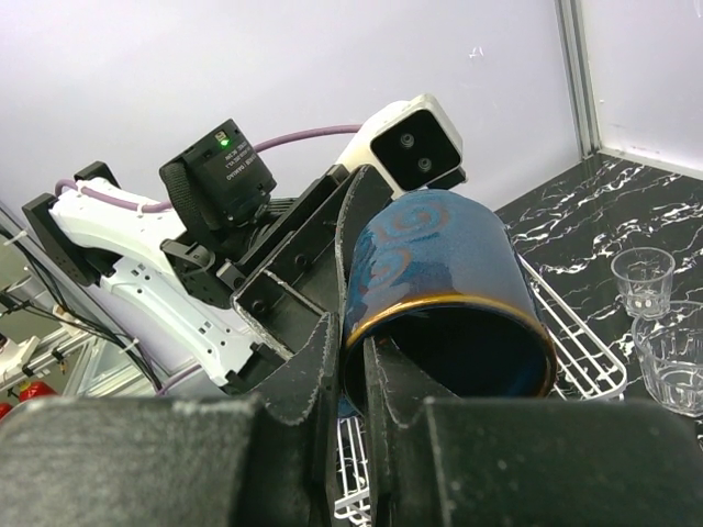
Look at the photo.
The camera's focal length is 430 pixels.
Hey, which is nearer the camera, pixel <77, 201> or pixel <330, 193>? pixel <330, 193>
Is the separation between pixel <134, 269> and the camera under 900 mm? yes
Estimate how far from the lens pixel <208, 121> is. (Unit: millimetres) 706 mm
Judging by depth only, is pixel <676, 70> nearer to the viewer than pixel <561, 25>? yes
